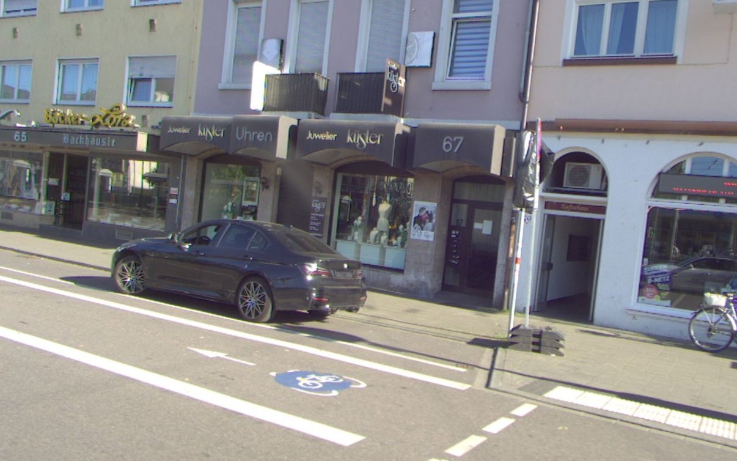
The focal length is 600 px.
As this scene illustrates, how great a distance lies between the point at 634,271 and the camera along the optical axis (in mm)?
11242

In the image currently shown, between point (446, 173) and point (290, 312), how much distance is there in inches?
233

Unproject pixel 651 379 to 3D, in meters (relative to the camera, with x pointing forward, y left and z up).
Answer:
(7.35, -3.63, -1.84)

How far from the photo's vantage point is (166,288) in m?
10.1

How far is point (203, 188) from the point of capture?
18.0 m

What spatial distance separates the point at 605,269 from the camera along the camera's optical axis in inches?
455

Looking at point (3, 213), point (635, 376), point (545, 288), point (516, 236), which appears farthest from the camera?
point (3, 213)

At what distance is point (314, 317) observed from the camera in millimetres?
10424

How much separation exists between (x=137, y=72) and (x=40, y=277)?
9276mm

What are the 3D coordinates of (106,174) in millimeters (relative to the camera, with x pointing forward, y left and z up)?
(22786, 9262, 1907)

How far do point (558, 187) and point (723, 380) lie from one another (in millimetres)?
6755

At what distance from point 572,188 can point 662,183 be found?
78.3 inches

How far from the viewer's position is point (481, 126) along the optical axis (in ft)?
42.7

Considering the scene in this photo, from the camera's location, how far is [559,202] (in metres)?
12.5

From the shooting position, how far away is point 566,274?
49.4 ft

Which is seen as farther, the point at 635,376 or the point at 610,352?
the point at 610,352

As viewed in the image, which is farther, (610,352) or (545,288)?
(545,288)

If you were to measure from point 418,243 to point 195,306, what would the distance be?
17.5ft

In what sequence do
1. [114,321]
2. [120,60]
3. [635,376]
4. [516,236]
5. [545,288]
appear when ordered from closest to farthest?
[635,376] < [114,321] < [516,236] < [545,288] < [120,60]

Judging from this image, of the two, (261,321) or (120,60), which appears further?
(120,60)

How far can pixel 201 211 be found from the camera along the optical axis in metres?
18.0

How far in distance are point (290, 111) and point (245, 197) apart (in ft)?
13.2

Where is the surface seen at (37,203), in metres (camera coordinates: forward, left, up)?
(23.09, 11.76, 0.89)
